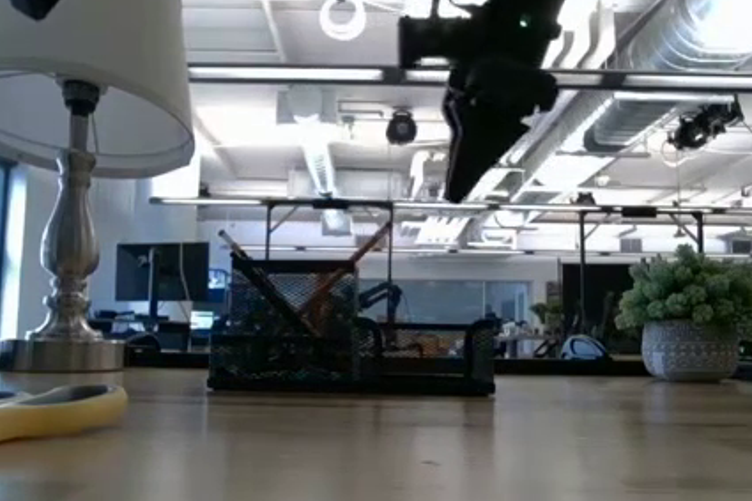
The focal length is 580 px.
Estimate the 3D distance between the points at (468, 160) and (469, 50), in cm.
7.8
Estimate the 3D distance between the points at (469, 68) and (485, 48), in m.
0.07
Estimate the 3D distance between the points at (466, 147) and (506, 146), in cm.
3.0
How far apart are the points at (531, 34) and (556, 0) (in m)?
0.03
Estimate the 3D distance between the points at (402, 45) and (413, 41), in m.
0.01
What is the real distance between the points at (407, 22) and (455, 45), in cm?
3.8
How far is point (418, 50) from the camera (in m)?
0.42
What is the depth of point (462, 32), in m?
0.41
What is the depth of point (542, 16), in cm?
41.3
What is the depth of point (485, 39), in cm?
42.2
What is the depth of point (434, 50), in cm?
42.2
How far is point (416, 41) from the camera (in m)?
0.40
